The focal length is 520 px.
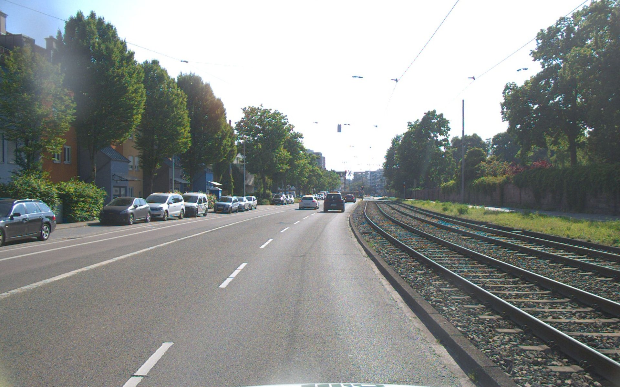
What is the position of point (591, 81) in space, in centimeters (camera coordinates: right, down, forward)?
(2028, -762, 3828)

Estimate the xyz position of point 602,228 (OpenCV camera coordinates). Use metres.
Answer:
(9.29, 1.16, 16.86)

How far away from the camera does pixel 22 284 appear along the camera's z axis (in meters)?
8.69

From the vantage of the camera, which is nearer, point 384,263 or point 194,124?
point 384,263

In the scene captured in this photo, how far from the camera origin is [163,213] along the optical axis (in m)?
33.4

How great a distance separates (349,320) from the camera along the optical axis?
6.33 m

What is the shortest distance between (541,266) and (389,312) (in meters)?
5.64

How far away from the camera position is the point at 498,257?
1286cm

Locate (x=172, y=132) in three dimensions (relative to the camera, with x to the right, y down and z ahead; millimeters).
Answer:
(-11905, -4602, 43708)

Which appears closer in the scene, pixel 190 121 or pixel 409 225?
pixel 409 225

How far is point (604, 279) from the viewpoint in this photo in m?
9.14

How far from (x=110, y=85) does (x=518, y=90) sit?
31.1 m

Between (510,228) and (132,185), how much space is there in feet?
117

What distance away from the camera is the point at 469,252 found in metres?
13.7

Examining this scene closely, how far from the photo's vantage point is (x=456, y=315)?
6551 millimetres

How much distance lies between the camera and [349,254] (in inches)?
520

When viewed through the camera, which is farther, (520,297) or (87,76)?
(87,76)

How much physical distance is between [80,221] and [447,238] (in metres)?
21.3

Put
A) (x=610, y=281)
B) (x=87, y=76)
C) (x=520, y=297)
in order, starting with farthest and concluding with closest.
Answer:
1. (x=87, y=76)
2. (x=610, y=281)
3. (x=520, y=297)

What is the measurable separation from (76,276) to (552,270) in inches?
361

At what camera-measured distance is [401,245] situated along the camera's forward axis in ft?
49.6

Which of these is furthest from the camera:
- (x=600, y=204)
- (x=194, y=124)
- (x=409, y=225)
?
(x=194, y=124)

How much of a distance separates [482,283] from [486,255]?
122 inches
